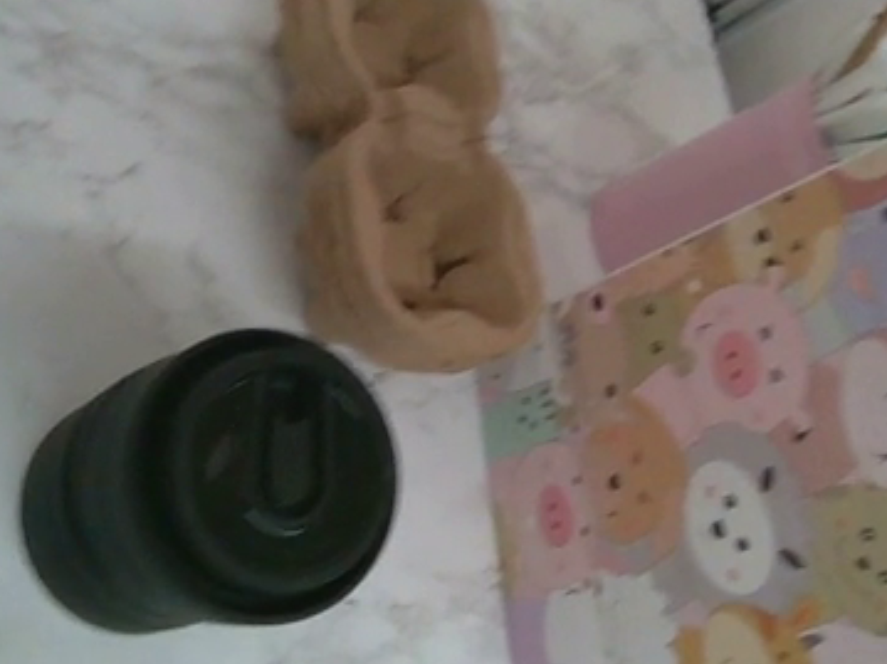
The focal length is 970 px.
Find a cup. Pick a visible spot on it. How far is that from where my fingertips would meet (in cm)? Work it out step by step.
Where the fingertips would meet: pixel (438, 605), depth ~ 9.5 cm
Cup: pixel (221, 487), depth ~ 26.9 cm
Ahead = object depth - fingertip depth = 26.9 - 9.5 = 17.4 cm
Right of the fingertips ~ -5.9 cm
Down from the fingertips ~ 2.1 cm
Distance = sqrt(ahead**2 + right**2 + down**2) = sqrt(17.4**2 + (-5.9)**2 + 2.1**2) = 18.5 cm
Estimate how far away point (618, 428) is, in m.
0.425
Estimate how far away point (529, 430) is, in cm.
47.1
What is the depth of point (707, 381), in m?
0.390
